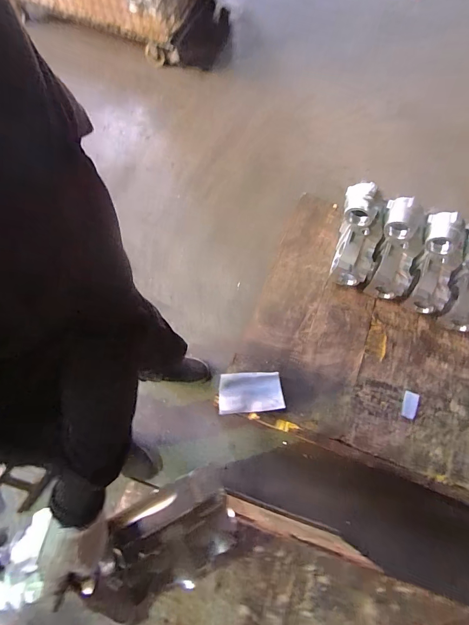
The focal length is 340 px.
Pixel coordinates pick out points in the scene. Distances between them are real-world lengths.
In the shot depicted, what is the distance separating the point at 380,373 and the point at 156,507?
1049mm

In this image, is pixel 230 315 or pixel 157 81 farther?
pixel 157 81

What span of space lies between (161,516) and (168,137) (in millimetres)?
2010

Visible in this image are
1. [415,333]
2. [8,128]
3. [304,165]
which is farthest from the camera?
[304,165]

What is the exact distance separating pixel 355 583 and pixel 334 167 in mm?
1924

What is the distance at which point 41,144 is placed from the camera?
9.82 inches

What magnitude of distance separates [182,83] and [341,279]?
1782 mm

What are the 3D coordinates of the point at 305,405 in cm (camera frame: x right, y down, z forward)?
(28.4, 36.2, 129.9)

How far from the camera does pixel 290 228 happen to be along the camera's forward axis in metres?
1.630

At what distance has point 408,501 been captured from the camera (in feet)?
4.890

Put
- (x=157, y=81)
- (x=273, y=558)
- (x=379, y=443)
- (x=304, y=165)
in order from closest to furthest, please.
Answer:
(x=273, y=558) < (x=379, y=443) < (x=304, y=165) < (x=157, y=81)

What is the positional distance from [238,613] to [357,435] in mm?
729

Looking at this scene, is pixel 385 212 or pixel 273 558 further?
pixel 385 212

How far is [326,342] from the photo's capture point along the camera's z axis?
140.5cm

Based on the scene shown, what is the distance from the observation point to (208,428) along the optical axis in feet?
4.547

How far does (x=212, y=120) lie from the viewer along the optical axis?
6.976 ft

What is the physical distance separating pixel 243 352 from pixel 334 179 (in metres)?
1.244

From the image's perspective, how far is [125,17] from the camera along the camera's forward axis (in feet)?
6.306

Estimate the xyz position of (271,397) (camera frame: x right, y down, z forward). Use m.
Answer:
(0.150, 0.329, 1.298)

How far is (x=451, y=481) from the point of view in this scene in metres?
1.216

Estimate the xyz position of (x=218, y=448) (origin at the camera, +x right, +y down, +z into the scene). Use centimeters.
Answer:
(-5.6, 54.5, 136.9)

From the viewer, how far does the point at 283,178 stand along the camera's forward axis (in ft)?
6.114

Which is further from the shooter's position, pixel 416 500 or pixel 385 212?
pixel 416 500
